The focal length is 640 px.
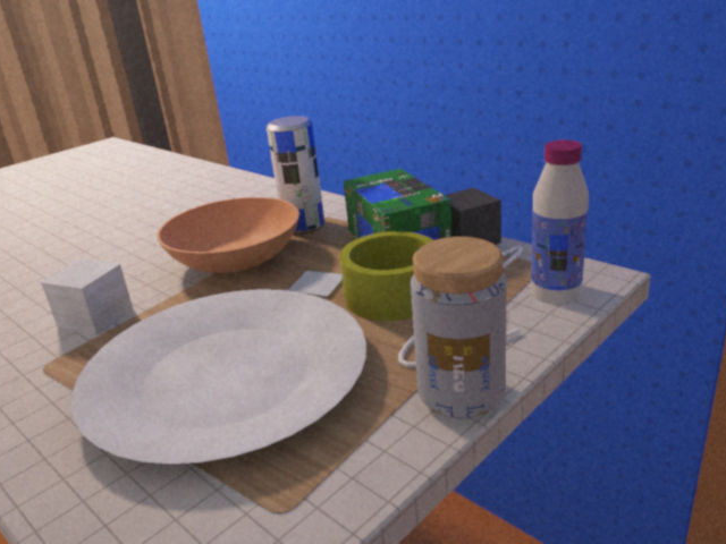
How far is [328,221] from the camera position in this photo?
81.5cm

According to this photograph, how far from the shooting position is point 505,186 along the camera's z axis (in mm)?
1033

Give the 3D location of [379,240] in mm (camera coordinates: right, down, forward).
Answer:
(16, -31, 643)

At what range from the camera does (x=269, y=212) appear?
30.72 inches

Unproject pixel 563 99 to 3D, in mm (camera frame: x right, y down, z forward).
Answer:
(282, -244, 906)

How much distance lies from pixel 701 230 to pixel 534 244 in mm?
393

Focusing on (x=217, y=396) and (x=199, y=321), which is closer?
(x=217, y=396)

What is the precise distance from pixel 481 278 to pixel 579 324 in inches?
7.48

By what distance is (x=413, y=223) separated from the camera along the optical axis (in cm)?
66.5

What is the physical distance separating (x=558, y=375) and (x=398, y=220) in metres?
0.228

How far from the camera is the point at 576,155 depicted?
53.5 cm

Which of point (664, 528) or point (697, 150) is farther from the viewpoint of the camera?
point (664, 528)

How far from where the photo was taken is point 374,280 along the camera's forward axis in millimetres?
571

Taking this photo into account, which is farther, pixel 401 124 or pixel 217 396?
pixel 401 124

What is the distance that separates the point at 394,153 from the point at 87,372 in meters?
0.767

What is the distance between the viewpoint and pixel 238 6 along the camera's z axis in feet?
4.321

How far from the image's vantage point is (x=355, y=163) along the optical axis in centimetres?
125.8
